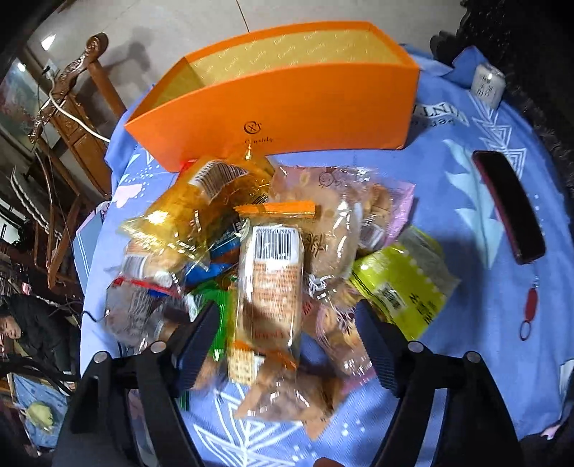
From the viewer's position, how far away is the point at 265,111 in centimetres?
19.4

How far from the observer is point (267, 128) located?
21.7 cm

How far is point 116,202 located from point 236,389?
0.380 m

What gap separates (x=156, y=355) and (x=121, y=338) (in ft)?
0.506

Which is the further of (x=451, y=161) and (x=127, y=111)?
(x=127, y=111)

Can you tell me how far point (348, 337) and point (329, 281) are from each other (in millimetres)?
48

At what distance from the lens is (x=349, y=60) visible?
275 mm

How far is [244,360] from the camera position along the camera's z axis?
0.159 meters

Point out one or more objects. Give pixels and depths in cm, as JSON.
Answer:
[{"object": "empty orange box", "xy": [272, 104], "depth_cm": 18.6}, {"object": "barcode-labelled biscuit pack", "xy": [271, 283], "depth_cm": 13.3}]

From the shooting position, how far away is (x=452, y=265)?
0.168m

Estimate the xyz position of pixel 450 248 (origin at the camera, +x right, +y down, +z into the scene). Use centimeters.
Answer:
(15.8, 0.4, 17.3)

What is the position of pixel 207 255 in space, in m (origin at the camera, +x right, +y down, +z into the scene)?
(-0.056, 0.008, 0.146)

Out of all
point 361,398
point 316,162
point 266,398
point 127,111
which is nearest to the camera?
point 266,398

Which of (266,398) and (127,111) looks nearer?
(266,398)

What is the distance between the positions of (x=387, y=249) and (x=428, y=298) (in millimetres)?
52

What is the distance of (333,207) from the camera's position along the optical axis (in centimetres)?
13.2

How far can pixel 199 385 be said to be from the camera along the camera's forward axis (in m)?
0.153

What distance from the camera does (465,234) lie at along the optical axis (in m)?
0.171
